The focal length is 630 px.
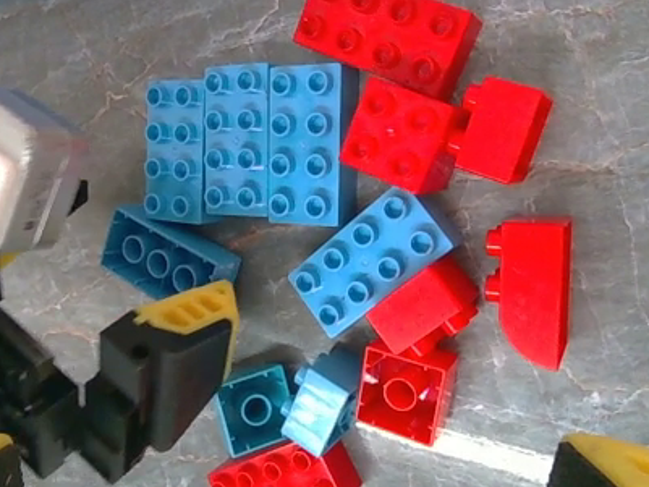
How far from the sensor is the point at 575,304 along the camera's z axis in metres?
0.234

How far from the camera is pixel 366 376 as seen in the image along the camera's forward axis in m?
0.249

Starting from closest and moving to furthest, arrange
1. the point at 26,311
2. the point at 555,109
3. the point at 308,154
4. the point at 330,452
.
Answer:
the point at 555,109 < the point at 308,154 < the point at 330,452 < the point at 26,311

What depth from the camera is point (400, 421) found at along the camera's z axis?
246mm

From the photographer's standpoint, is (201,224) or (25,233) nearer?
(25,233)

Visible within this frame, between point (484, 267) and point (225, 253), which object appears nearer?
point (484, 267)

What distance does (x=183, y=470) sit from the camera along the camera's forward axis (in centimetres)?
32.4

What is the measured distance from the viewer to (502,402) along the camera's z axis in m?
0.250

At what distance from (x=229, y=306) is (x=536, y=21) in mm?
157

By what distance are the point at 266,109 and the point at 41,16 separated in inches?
6.49

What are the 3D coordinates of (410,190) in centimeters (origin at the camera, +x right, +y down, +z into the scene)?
(2.9, -1.8, 21.8)

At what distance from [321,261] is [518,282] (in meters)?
0.077

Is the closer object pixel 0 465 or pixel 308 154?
pixel 0 465

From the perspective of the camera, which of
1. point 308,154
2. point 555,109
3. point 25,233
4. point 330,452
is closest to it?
point 25,233

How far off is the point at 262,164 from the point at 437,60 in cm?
8.1

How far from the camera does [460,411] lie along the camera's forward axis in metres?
0.258

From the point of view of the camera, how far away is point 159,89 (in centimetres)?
27.4

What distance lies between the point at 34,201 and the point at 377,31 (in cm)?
13.5

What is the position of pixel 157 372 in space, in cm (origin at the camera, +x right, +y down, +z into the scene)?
(-5.7, 4.4, 21.2)

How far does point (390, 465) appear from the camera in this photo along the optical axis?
273 millimetres

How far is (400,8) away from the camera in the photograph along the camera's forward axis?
229mm

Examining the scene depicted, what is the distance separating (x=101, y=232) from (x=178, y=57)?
102 millimetres

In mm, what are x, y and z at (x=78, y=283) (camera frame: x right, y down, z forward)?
(-136, 22, 341)
